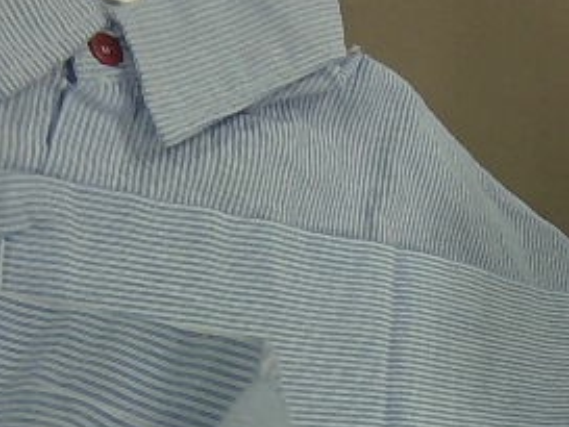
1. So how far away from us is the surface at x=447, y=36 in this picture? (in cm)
45.8
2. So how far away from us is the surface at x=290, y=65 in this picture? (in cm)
38.0
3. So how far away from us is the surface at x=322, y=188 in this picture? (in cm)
38.7
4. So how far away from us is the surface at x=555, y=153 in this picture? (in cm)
48.2
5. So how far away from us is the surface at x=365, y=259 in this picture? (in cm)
38.5
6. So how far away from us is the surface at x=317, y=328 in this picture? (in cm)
36.4
